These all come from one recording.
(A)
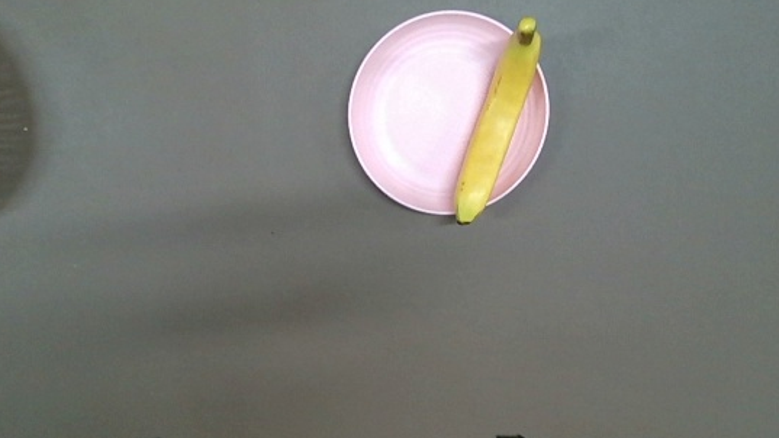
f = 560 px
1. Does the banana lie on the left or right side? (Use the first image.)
Right.
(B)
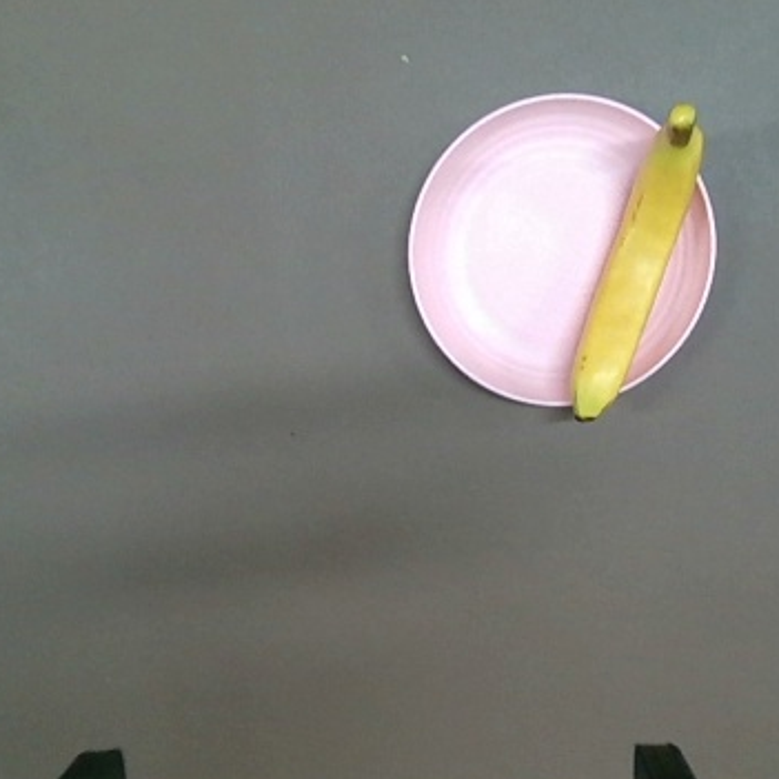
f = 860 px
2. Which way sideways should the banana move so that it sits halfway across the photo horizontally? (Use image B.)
Left.
